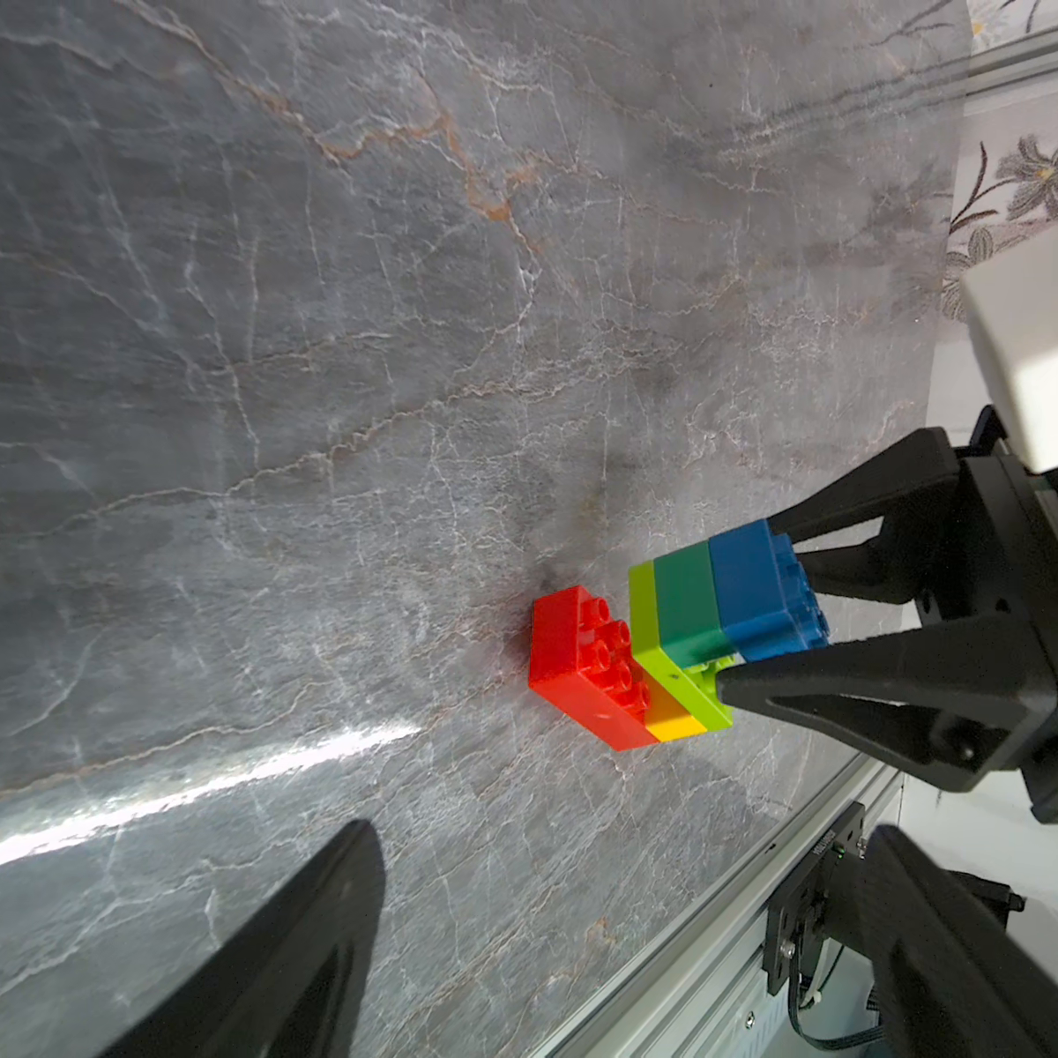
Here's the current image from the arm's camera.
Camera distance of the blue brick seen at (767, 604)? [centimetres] 17.1
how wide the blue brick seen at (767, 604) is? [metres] 0.027
